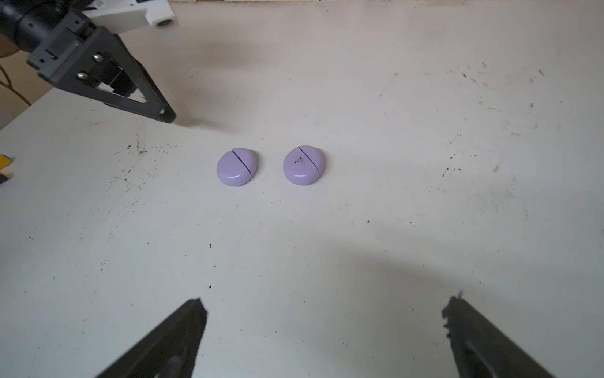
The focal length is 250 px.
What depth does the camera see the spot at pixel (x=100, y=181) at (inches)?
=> 15.0 inches
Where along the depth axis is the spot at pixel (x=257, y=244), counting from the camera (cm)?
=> 27.7 centimeters
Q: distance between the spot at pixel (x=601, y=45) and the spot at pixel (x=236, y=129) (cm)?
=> 54.3 centimeters
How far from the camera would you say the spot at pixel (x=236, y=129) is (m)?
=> 0.375 meters
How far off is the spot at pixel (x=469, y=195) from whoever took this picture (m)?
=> 0.247 meters
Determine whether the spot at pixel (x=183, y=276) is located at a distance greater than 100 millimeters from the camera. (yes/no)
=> yes
